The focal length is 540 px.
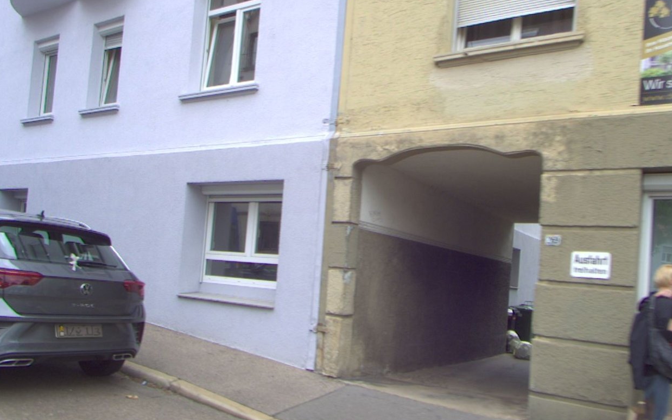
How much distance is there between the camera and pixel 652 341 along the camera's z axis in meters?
3.91

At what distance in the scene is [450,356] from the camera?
9113 millimetres

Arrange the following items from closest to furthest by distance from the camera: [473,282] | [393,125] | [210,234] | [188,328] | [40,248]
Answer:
[40,248]
[393,125]
[188,328]
[210,234]
[473,282]

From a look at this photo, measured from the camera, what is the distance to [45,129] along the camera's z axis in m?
10.7

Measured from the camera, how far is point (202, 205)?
8361mm

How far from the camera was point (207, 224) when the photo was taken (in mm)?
8389

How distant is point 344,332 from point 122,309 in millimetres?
2460

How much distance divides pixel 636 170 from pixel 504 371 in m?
5.14

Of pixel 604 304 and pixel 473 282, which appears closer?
pixel 604 304

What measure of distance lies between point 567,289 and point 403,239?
2.96 metres

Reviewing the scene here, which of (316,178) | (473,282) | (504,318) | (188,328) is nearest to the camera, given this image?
(316,178)

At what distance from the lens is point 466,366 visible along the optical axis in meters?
9.24

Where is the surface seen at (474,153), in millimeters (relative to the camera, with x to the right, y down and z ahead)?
(1608, -624, 6191)

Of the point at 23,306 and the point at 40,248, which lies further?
the point at 40,248

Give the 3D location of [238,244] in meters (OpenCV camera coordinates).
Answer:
(-2.07, 0.72, 11.59)

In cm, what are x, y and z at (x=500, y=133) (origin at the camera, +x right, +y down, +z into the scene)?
(171, -76, 554)

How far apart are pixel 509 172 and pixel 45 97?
938 centimetres

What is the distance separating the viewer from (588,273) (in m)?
4.86

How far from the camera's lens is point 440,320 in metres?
8.79

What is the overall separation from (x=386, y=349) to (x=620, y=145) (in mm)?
3842

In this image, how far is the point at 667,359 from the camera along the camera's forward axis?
375 centimetres

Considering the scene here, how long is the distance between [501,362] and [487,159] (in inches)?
218

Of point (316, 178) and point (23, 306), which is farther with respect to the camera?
point (316, 178)
